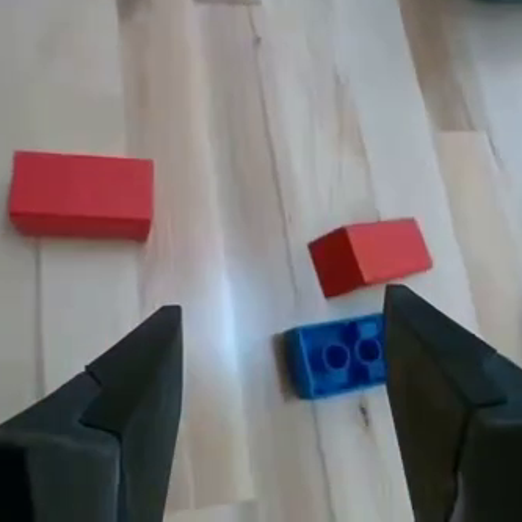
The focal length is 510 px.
Prompt: Someone named the side of the small blue block at (336, 355) that the longer red block at (82, 195) is on and got it wrong. Which side did they name, left or right?
A: right
B: left
Response: A

Prompt: Would the longer red block at (82, 195) be on the left or right hand side of a person looking over the camera's shoulder?
A: left
B: right
Response: A

Prompt: If the small red block at (369, 256) were nudged away from the picture's centre line, which way would it travel, left or right?
A: right
B: left
Response: A

Prompt: If the small red block at (369, 256) slid sideways at a constant speed, which way, right or left, would get it out of the photo later?
A: left
B: right
Response: A

Prompt: If your eyes travel up the frame, which of the small blue block at (336, 355) or the longer red block at (82, 195) is the final one they meet?
A: the small blue block
B: the longer red block
Response: B

